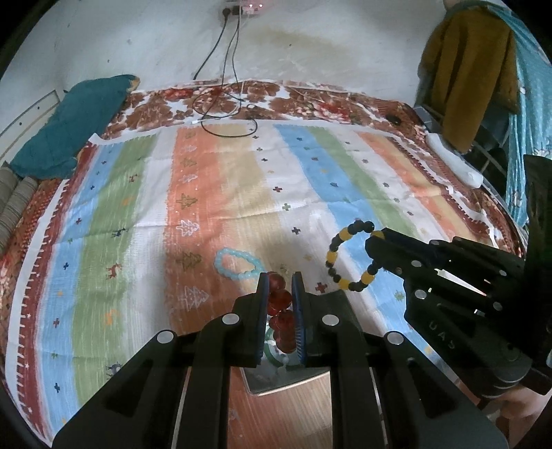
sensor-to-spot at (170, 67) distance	25.6 inches.
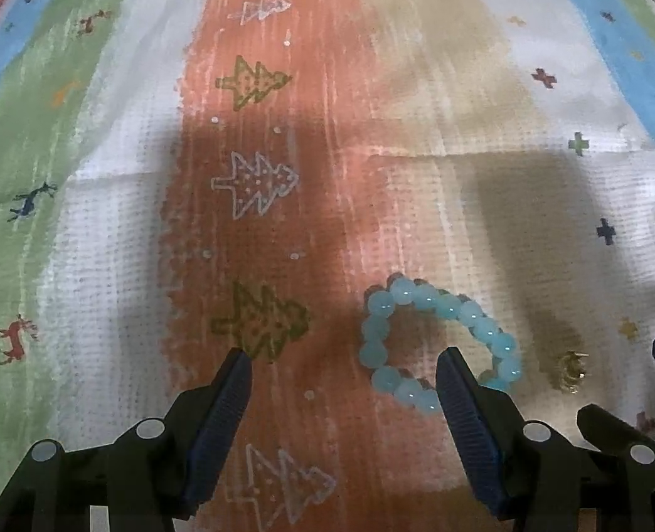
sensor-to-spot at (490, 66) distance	8.1 inches.
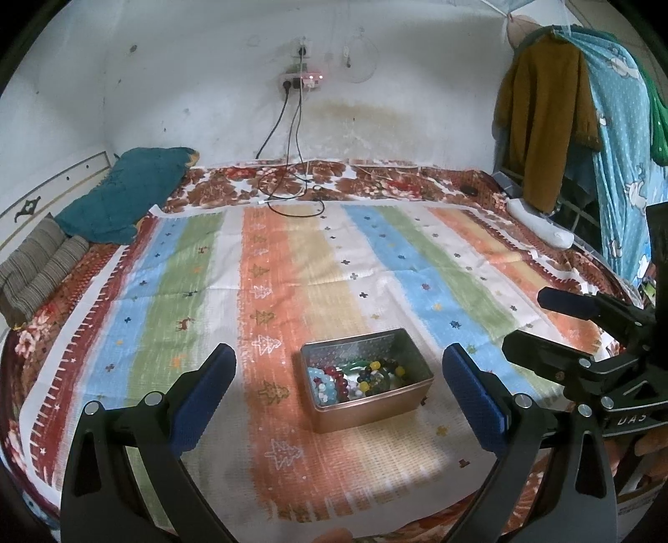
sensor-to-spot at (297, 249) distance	23.3 inches.
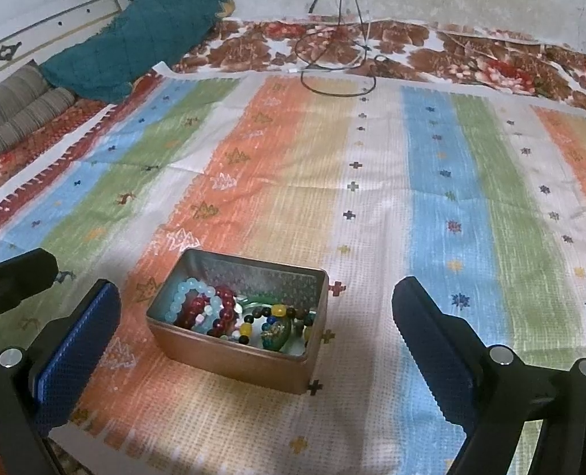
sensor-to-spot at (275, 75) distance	30.8 inches.
